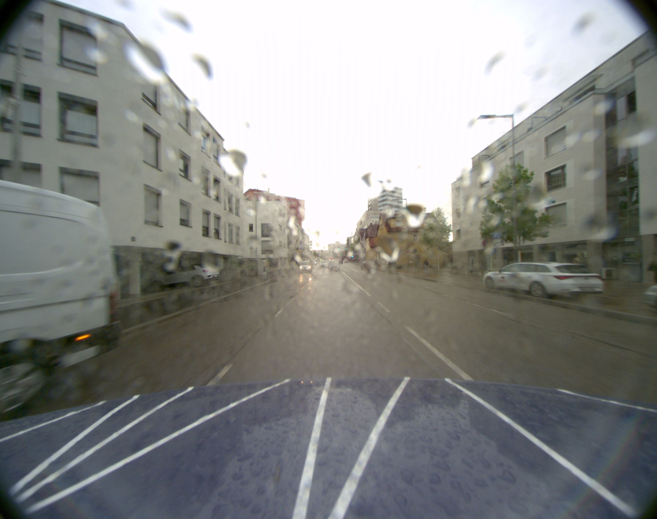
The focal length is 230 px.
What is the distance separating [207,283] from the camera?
16.0m

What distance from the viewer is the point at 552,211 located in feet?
63.6

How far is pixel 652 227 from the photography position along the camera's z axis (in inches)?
521

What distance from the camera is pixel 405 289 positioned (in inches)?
504

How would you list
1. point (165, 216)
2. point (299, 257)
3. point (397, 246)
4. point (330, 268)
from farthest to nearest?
point (299, 257), point (397, 246), point (330, 268), point (165, 216)

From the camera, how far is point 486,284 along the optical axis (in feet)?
40.3

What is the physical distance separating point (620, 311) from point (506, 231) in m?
11.3

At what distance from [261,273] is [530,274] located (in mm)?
20663

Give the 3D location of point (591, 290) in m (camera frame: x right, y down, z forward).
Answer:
(9.34, 1.00, 8.24)

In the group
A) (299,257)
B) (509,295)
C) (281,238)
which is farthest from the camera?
(299,257)

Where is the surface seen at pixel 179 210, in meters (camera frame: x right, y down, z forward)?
(-8.49, -2.89, 13.04)

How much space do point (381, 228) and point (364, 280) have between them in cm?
3185

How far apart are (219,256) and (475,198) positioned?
99.4ft

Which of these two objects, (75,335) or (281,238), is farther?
(281,238)

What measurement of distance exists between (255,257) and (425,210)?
114 ft

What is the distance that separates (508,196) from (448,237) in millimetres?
12201

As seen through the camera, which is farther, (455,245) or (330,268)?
(455,245)

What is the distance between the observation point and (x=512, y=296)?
1030 cm

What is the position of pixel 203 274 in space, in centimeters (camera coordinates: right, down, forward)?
(-803, 81, 1474)

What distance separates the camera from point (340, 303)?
8792 millimetres

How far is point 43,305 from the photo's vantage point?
8.32ft

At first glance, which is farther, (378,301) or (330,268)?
(330,268)

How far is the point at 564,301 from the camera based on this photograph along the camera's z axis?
858cm
